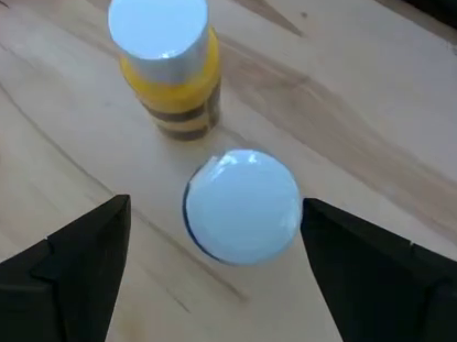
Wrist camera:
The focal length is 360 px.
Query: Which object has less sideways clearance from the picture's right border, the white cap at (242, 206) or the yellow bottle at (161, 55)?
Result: the white cap
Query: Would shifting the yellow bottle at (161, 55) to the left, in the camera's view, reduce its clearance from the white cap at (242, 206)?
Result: no
